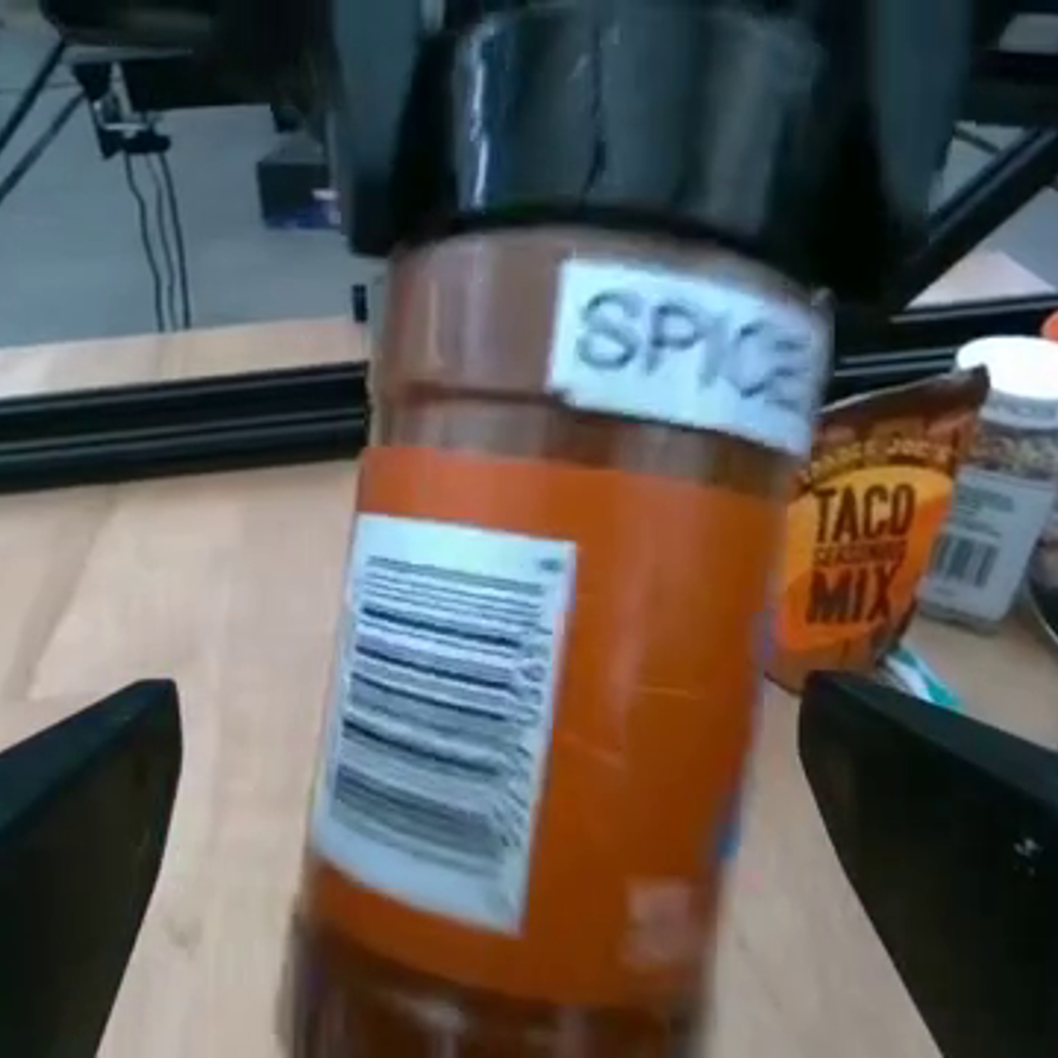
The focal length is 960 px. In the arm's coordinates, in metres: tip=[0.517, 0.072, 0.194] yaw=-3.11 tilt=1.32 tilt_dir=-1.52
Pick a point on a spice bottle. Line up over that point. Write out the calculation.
Spice bottle: pixel (521, 706)
Where the gripper would land: (483, 704)
Error right in the picture ≈ 0.003 m
Error up in the picture ≈ -0.023 m
Picture right, in the arm's axes = (cos(yaw), sin(yaw)) = (cos(-3.11), sin(-3.11)) = (-1.000, -0.032)
Picture up, in the arm's axes = (-sin(yaw), cos(yaw)) = (0.032, -1.000)
Move = error right × picture right + error up × picture up = 0.003 × (-1.000, -0.032) + (-0.023) × (0.032, -1.000) = (-0.004, 0.023) m
Goal = tip + move = (0.517, 0.072) + (-0.004, 0.023) = (0.513, 0.095) m
Length of the move = √((-0.004)² + 0.023²) = 0.023 m
Lined up before the move (within 0.02 m)? 0.023 ≥ 0.02, so no
